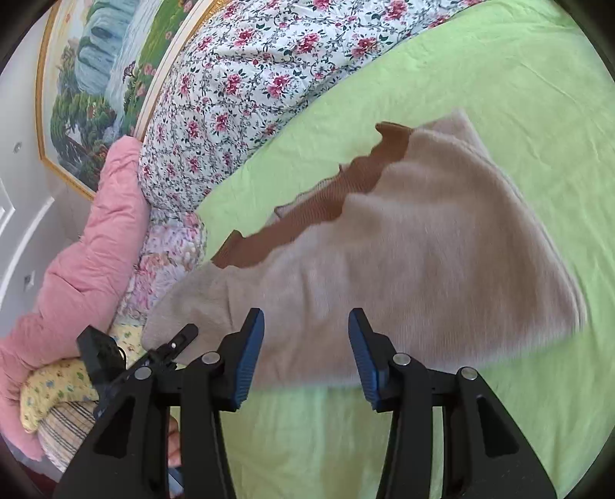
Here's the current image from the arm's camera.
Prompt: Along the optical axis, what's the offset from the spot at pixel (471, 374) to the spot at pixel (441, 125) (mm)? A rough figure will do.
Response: 123 millimetres

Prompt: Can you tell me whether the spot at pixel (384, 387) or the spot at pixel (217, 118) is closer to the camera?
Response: the spot at pixel (384, 387)

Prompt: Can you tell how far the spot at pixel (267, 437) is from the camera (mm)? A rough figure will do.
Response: 184 millimetres

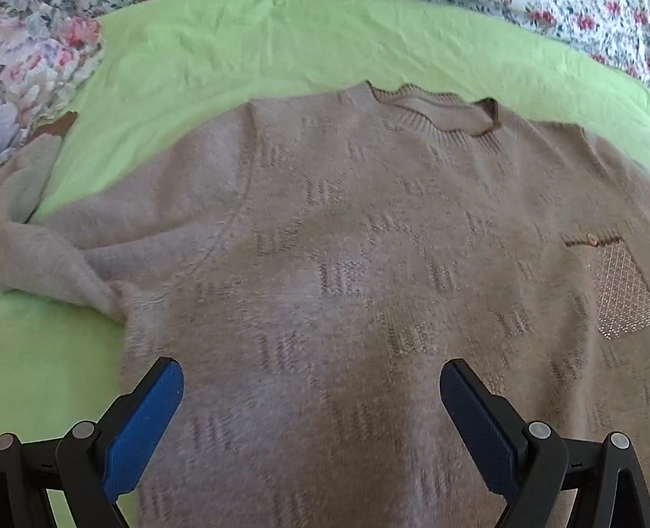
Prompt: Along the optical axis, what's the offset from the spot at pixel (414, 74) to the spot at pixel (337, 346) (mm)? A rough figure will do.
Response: -174 millimetres

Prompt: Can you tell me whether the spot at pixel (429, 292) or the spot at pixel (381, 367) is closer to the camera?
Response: the spot at pixel (381, 367)

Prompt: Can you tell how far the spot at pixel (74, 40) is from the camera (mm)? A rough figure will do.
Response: 293 millimetres

